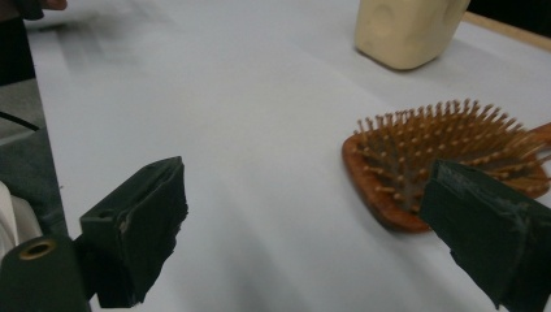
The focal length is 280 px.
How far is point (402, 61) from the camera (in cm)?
28.5
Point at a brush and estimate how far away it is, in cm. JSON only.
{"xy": [421, 156], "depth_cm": 18.9}
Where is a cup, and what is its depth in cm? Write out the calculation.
Pixel: (407, 30)
Opposite edges: (355, 35), (452, 35)
Apparent span = 452 - 355 = 97 px
Actual span ≈ 9.9 cm
Distance from the camera = focal length × actual span / apparent span = 280 × 9.9 / 97 = 28.6 cm
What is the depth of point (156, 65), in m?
0.308
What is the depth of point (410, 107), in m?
0.260
